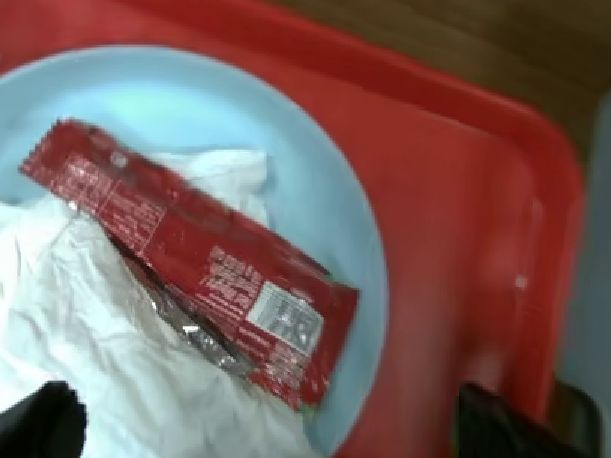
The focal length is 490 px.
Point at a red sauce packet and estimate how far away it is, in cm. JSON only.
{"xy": [192, 250], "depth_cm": 17.9}
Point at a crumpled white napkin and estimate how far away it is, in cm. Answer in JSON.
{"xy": [44, 325], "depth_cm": 17.0}
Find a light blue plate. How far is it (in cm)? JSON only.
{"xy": [305, 182], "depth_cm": 20.7}
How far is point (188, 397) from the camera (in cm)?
17.8
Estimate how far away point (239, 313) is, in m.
0.180
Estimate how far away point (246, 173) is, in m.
0.206
